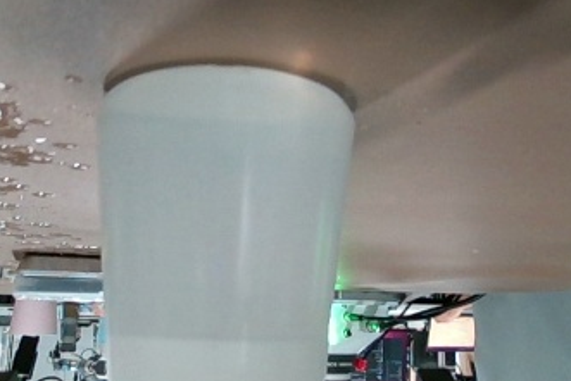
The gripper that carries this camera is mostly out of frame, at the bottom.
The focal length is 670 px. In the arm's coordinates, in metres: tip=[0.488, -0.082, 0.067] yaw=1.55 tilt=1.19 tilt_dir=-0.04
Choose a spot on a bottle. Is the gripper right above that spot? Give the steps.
Bottle: pixel (226, 287)
Going straight down, the gripper lands at: (233, 95)
Error right in the picture ≈ 0.002 m
Error up in the picture ≈ 0.018 m (measured in the arm's xy plane; from this camera angle, the point appears below the landing spot)
Picture right, in the arm's axes = (cos(yaw), sin(yaw)) = (cos(1.55), sin(1.55)) = (0.021, 1.000)
Picture up, in the arm's axes = (-sin(yaw), cos(yaw)) = (-1.000, 0.021)
Move = error right * picture right + error up * picture up = 0.002 * (0.021, 1.000) + 0.018 * (-1.000, 0.021) = (-0.018, 0.002) m
Goal = tip + move = (0.488, -0.082) + (-0.018, 0.002) = (0.470, -0.080) m
Distance to move = sqrt((-0.018)^2 + 0.002^2) = 0.018 m
Lined up (within 0.02 m)? 0.018 < 0.02, so yes
